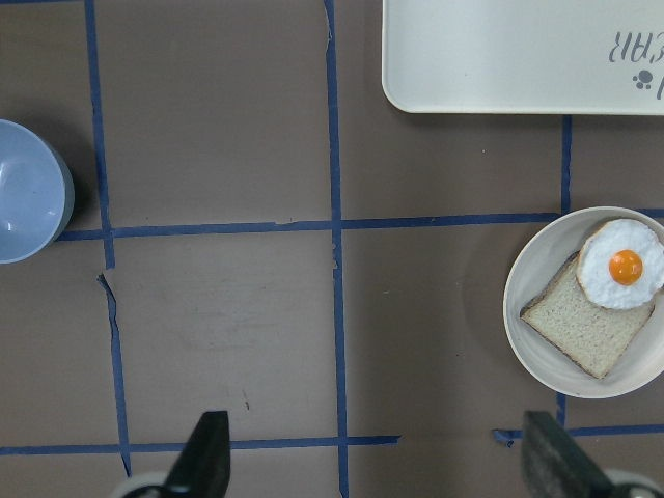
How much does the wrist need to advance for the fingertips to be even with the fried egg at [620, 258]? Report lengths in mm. 321 millimetres
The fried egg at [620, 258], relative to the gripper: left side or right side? Right
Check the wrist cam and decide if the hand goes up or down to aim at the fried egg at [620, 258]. Up
